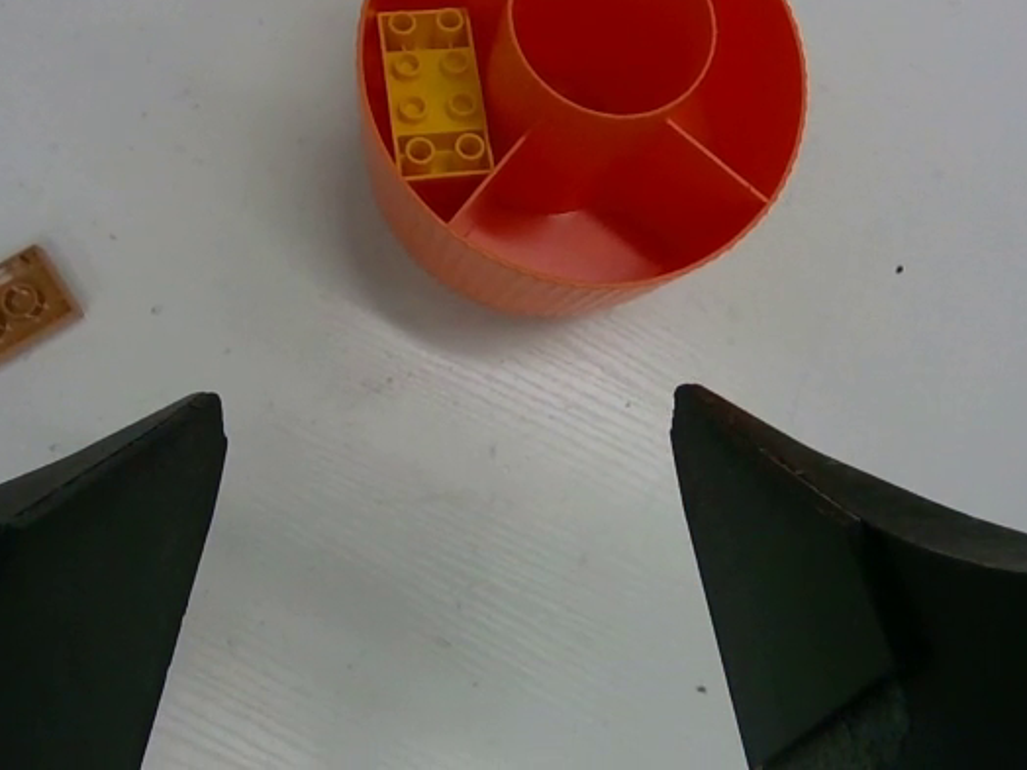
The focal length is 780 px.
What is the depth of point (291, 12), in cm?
33.5
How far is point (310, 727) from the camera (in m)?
0.286
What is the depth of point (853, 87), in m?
0.368
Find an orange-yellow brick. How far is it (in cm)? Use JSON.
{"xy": [434, 89], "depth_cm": 25.4}
